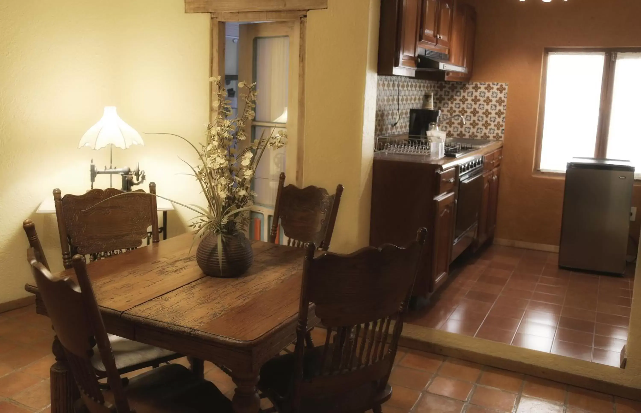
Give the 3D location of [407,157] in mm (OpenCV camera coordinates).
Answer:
(596, -338, 4086)

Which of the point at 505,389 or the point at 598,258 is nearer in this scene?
the point at 505,389

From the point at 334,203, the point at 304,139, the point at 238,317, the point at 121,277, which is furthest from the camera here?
the point at 304,139

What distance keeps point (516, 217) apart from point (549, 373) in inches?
111

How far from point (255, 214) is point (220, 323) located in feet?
8.49

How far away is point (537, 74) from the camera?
18.6ft

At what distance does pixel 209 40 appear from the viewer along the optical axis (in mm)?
4191

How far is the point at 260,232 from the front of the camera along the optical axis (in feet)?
14.8

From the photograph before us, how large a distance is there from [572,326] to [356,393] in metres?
2.28

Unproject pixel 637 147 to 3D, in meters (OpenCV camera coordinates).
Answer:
(2.91, -0.54, 5.48)

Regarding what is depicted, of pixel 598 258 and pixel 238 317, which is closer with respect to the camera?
pixel 238 317

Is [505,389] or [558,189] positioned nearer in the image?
[505,389]

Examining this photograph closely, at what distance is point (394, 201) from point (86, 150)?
7.28 ft

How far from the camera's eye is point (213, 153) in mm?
2266

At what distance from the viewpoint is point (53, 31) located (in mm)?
3959

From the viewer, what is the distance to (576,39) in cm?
548

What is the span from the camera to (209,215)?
94.1 inches

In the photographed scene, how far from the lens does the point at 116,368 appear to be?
1726 millimetres

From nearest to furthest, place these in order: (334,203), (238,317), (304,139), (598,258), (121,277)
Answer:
(238,317) → (121,277) → (334,203) → (304,139) → (598,258)

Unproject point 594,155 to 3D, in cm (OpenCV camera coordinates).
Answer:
(259, -48, 564)

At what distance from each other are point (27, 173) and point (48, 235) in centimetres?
46

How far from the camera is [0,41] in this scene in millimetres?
3715

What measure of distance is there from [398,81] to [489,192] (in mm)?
1322
